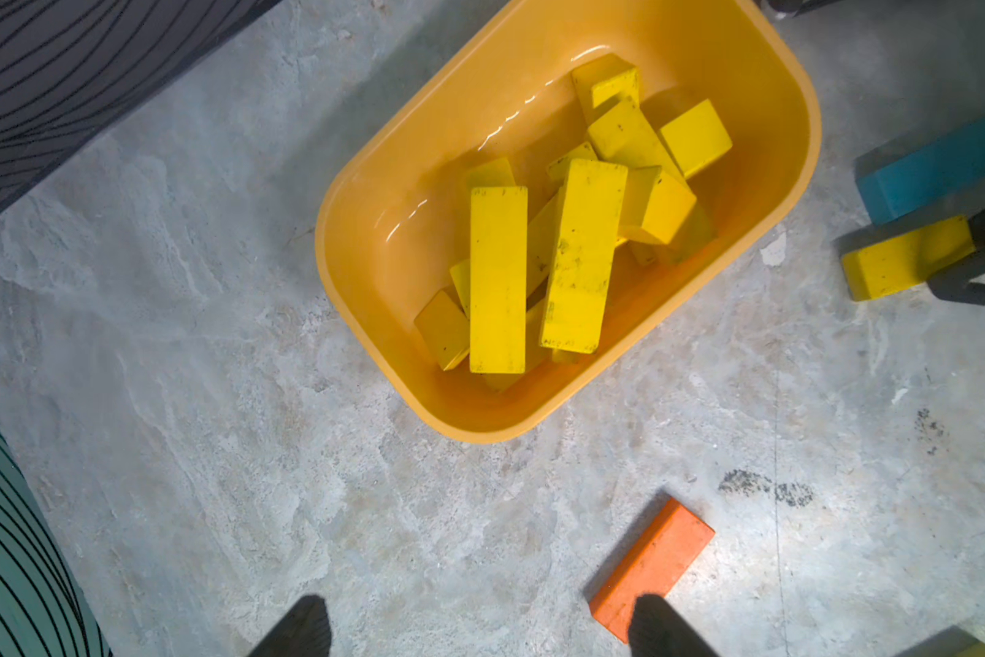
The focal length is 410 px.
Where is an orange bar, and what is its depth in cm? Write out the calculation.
Location: (655, 561)
Edges: (604, 626), (694, 513)
Apparent span = sqrt((694 - 604)^2 + (626 - 513)^2) = 144 px
True span: about 8.8 cm
Depth = focal length * true span / apparent span = 410 * 8.8 / 144 = 25.1 cm
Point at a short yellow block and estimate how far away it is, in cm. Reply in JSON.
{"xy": [904, 257], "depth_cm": 24.1}
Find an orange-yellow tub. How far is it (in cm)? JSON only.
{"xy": [382, 193], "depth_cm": 24.6}
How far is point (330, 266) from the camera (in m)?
0.227
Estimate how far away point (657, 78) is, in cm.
25.4
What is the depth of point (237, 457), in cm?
30.2
